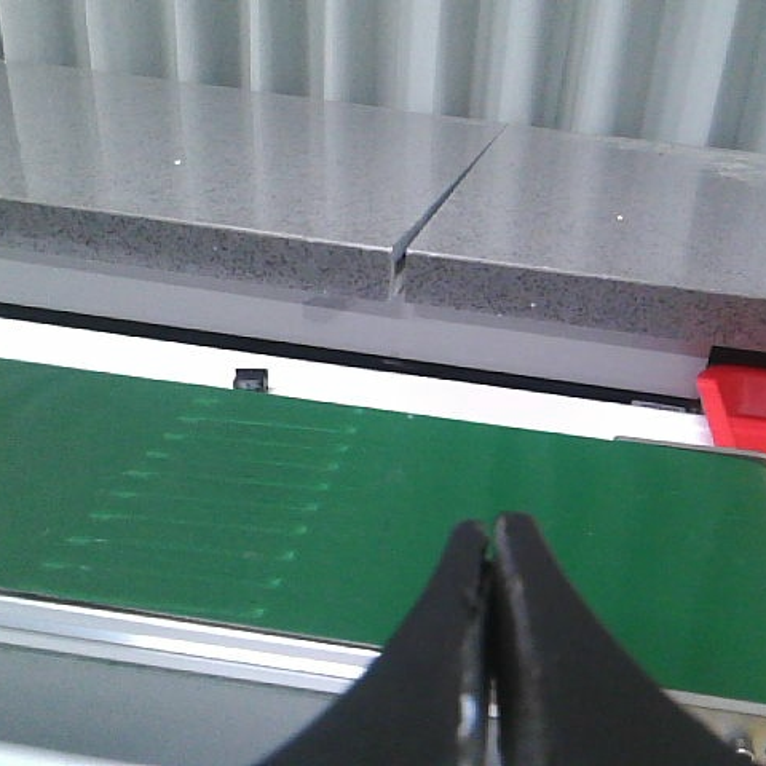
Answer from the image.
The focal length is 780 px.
If the green conveyor belt seen at 193,501 were slid left in the camera's view with the gripper held still, would the two get closer?
=> no
If only the right half of the picture were blacked out, would the green conveyor belt seen at 193,501 be mostly blacked out too?
=> no
